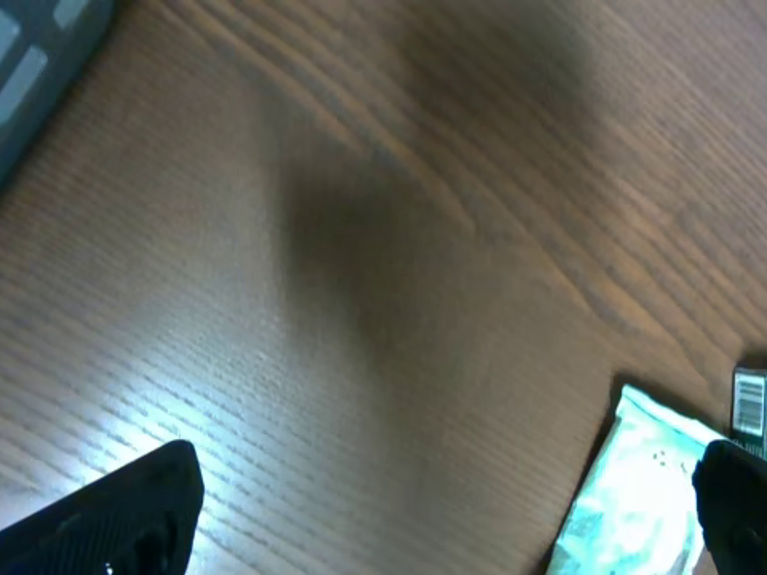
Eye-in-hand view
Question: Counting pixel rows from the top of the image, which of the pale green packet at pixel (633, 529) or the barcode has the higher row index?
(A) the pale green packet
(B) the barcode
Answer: A

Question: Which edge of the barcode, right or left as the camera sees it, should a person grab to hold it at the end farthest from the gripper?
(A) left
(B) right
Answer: B

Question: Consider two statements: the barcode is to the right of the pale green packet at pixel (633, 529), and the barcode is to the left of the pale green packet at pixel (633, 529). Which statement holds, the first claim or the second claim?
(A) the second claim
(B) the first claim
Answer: B

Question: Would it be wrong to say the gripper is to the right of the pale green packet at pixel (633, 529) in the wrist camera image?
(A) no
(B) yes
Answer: B

